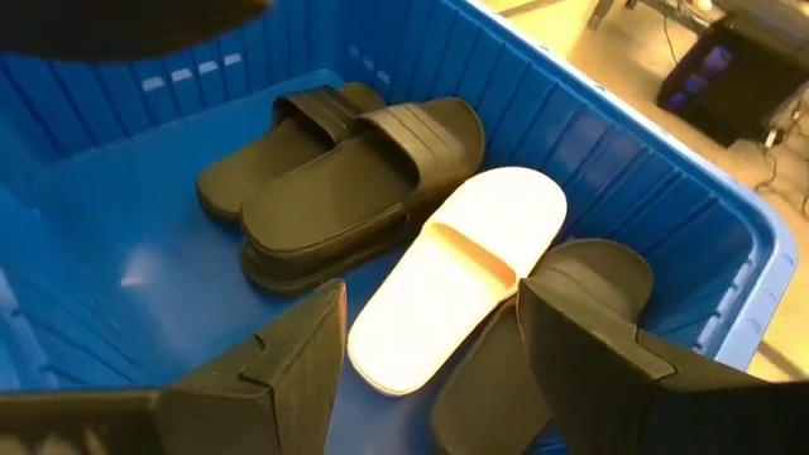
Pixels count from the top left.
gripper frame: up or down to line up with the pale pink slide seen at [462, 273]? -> Down
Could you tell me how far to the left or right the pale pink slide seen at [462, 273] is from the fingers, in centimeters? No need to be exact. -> Right: 4cm
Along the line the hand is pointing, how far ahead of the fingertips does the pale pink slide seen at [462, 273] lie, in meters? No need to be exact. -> 0.22m
